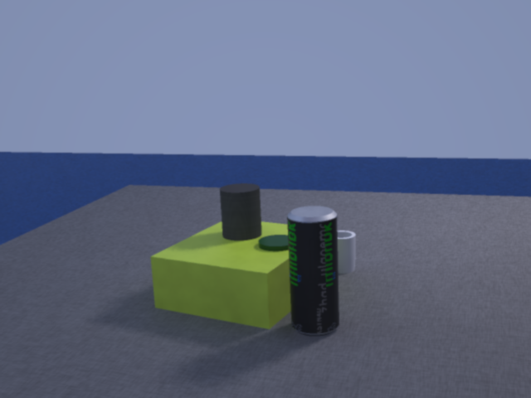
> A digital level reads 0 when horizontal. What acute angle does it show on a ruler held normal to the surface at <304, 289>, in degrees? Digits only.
0
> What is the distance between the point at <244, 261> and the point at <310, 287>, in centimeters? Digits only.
9.9
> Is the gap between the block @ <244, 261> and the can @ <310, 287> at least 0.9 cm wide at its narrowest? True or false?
true
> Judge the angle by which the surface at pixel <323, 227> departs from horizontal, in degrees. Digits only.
90
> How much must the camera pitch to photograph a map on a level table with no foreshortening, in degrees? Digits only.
76
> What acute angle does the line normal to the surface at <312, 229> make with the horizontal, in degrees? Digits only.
0
